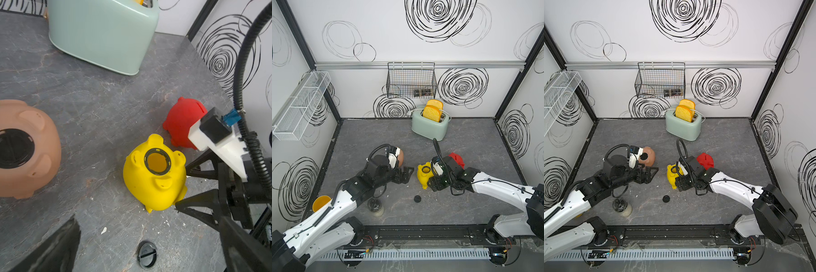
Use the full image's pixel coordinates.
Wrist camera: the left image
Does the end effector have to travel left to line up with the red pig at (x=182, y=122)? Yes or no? No
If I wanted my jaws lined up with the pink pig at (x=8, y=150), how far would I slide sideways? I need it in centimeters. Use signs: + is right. -16.2
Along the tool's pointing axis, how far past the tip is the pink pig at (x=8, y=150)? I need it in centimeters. 8.8
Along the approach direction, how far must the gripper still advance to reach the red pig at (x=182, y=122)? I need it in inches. 10.3
